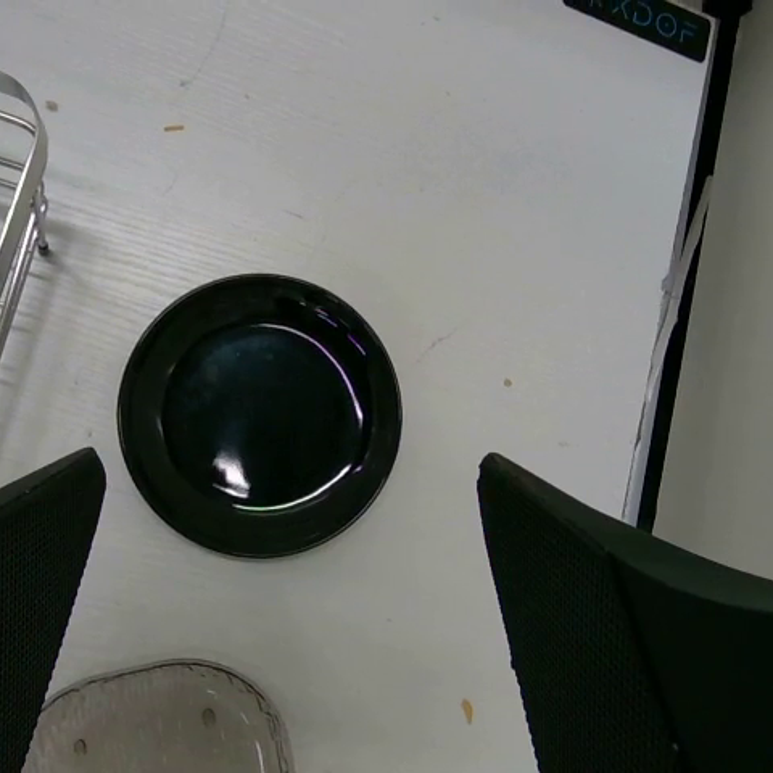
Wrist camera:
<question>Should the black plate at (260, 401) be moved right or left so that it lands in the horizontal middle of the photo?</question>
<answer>right</answer>
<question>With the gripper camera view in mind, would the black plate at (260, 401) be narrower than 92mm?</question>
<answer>No</answer>
